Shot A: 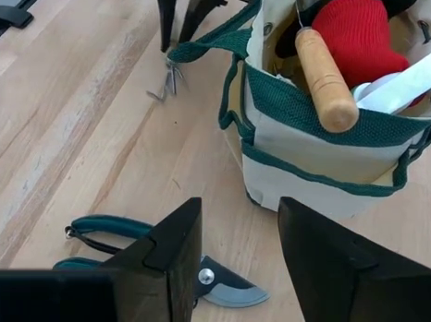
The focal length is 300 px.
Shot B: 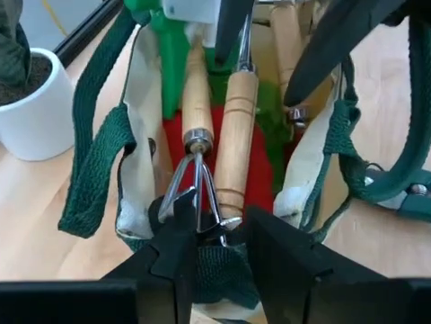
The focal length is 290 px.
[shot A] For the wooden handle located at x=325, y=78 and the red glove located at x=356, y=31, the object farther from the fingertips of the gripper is the red glove.
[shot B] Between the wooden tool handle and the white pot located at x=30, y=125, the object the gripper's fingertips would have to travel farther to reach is the white pot.
